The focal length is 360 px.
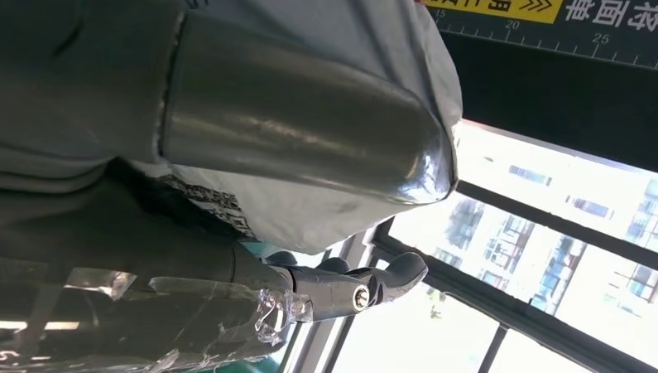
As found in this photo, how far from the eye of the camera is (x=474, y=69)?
0.219m

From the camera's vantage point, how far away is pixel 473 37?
0.718ft

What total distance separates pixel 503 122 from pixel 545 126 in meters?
0.022

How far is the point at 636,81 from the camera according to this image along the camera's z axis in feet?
0.583

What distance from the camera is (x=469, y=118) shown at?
221 mm

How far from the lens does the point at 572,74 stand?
19.2cm

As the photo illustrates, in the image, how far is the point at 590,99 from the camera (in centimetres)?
18.8

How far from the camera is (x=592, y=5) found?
18.8cm

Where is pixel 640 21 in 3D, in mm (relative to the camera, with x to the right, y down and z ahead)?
(159, -84, 177)

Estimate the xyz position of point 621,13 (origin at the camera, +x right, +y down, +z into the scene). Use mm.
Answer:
(153, -90, 181)

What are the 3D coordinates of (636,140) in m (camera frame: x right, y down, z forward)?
(0.158, -0.024, 0.178)

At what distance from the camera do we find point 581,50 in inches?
7.48

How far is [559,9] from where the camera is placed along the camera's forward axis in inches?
7.71

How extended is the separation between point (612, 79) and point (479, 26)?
0.257 ft
